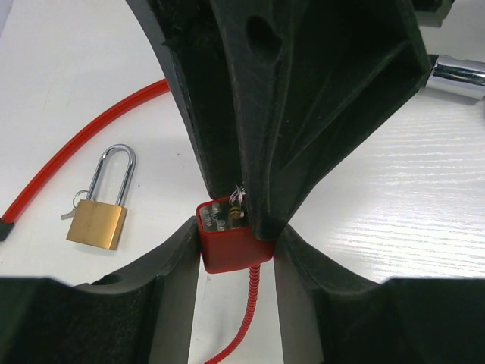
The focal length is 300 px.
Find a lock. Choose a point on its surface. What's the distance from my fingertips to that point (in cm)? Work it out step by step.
Where the fingertips would meet: pixel (236, 223), depth ≈ 14.9 cm
Lock: pixel (98, 221), depth ≈ 30.1 cm
Forward = object depth - fingertip depth = 30.1 - 14.9 = 15.2 cm
Right of the fingertips ≈ -14.6 cm
Down from the fingertips ≈ 1.8 cm
Straight-line distance = √(forward² + right² + down²) = √(15.2² + (-14.6)² + 1.8²) = 21.2 cm
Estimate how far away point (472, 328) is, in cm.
3.1
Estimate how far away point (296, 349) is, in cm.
8.1
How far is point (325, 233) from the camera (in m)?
0.24
